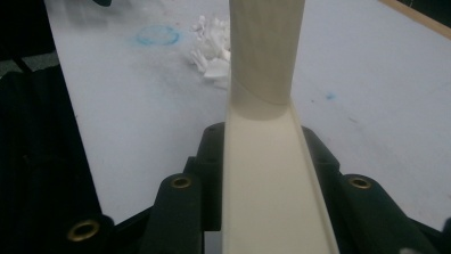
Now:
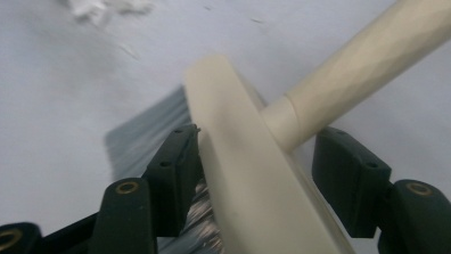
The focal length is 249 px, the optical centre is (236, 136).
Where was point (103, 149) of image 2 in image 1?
hidden
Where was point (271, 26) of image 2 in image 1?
[364, 126]
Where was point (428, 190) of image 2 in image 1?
on the gripper
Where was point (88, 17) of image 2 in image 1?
[214, 81]
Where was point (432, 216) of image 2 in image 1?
on the gripper
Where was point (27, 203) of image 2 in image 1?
hidden
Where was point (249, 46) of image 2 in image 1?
[350, 137]
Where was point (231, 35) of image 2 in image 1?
[334, 126]
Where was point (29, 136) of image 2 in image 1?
[157, 167]
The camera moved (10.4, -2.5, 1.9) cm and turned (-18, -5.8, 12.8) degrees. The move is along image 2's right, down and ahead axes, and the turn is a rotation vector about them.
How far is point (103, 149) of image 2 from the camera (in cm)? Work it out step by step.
In image 1: hidden, so can't triangulate
Depth: about 16.2 cm
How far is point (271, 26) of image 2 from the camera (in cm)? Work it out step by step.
In image 1: (364, 126)
Lens distortion: small
Without the rotation = (364, 126) rotated by (18, 5.8, -12.8) degrees = (395, 4)
Disparity in x = 395 - 271 = 124 px
Pixels from centre = 395 - 236 = 159 px
Depth = (focal length * move right - pixels from centre * move ahead) / disparity = (249 * 10.4 - 159 * 1.9) / 124 = (2589.6 - 302.1) / 124 = 2287.5 / 124 = 18.4 cm
